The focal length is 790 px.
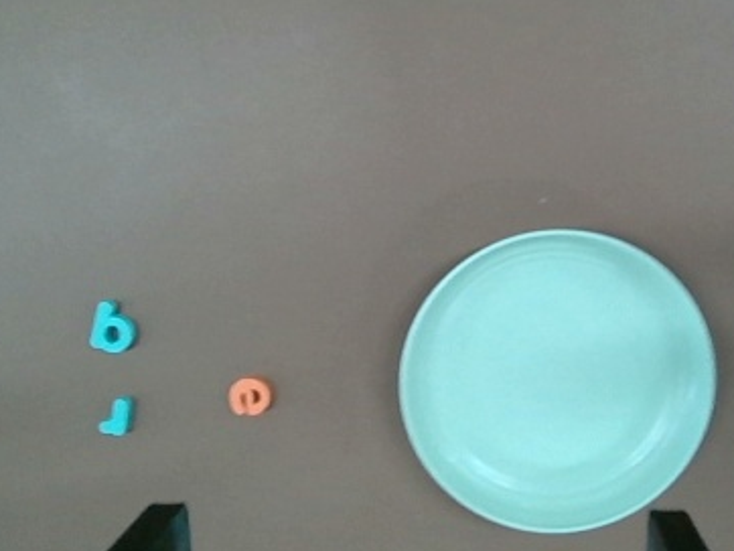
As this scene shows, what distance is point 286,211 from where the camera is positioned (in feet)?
1.686

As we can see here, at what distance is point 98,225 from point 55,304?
0.061 metres

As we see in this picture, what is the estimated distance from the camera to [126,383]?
21.57 inches

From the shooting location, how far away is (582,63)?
0.472 meters

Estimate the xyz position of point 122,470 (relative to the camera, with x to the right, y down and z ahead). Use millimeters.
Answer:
(-162, 131, 559)

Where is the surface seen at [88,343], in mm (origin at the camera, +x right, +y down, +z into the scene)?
(-181, 44, 546)

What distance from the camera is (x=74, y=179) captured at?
1.732 ft

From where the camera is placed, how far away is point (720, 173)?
0.472 m

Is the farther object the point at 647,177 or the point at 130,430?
the point at 130,430

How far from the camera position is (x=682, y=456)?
48.5 centimetres

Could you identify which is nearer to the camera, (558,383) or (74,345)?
(558,383)

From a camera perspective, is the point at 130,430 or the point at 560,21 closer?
the point at 560,21

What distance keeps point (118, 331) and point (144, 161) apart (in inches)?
4.45

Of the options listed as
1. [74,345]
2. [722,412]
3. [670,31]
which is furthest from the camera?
[74,345]

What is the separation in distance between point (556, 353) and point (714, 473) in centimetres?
13.7

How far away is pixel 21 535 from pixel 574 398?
38.8 centimetres

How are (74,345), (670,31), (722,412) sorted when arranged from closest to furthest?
1. (670,31)
2. (722,412)
3. (74,345)

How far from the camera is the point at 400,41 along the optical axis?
485 millimetres

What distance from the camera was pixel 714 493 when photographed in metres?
0.508

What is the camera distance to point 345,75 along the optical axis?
19.42 inches

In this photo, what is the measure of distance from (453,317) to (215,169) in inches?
7.01

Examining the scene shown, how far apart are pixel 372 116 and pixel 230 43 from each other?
0.324 feet

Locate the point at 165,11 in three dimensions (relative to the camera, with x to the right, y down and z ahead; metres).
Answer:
(-0.124, -0.165, 0.501)
